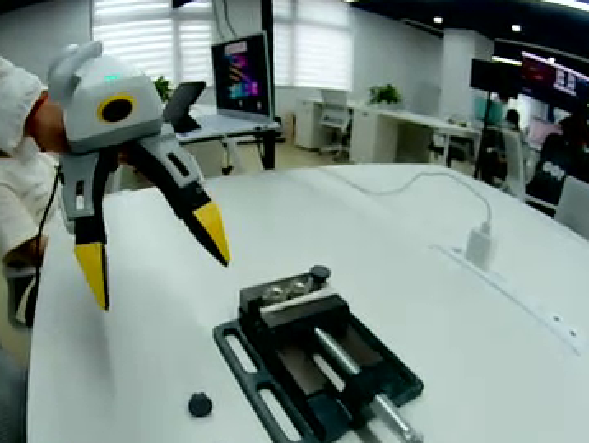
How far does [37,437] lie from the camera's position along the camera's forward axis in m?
0.169

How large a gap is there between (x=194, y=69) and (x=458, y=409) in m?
4.767

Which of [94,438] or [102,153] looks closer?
[94,438]

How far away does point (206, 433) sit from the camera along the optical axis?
0.205 metres

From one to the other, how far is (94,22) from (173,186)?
4.583m

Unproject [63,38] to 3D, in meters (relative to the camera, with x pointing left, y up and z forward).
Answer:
(2.597, 2.439, 3.168)

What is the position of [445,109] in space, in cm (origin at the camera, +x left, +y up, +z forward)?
(-244.4, 188.6, 509.9)

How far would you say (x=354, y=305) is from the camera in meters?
0.368

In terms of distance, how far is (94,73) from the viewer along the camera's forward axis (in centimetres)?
21.1

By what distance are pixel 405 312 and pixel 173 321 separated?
0.247m

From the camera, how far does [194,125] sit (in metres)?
0.825

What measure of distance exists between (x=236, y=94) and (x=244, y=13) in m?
4.057

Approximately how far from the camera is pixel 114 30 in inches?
137.99

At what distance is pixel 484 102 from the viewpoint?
3.142m

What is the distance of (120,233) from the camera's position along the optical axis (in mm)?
501

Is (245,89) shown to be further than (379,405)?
Yes

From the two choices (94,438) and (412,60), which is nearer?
(94,438)

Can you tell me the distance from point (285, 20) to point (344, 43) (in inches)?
38.76

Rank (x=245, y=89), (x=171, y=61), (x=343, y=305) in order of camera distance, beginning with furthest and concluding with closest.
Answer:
(x=171, y=61), (x=245, y=89), (x=343, y=305)

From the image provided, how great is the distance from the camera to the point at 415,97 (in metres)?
5.675

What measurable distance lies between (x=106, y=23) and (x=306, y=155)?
10.109 feet

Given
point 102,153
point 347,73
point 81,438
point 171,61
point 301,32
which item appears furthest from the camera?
point 347,73

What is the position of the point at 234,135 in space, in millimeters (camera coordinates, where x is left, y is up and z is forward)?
(135, 207, 809)
